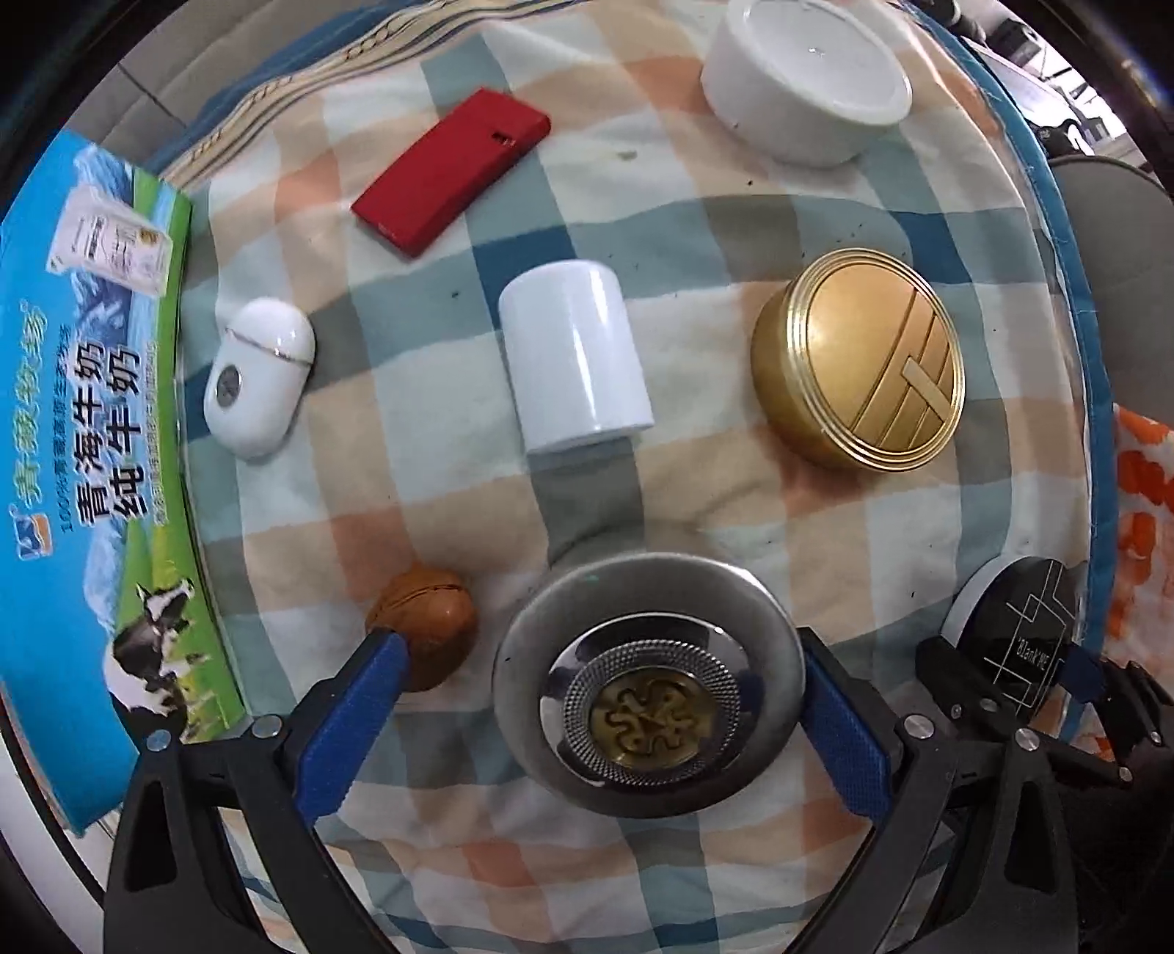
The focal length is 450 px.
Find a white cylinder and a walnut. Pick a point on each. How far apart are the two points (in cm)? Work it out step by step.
White cylinder: pixel (577, 368), depth ≈ 9.8 cm
Walnut: pixel (424, 635), depth ≈ 11.4 cm
Difference in the image plane ≈ 7.9 cm
Depth difference = 11.4 - 9.8 = 1.6 cm
Distance = √(difference in the image plane² + depth difference²) = √(7.9² + 1.6²) = 8.1 cm
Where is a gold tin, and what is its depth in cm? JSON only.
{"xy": [859, 368], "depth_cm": 9.6}
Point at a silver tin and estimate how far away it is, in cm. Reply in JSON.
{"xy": [646, 683], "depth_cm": 8.7}
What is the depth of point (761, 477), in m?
0.119
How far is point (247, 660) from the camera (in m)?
0.130
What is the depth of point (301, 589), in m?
0.127
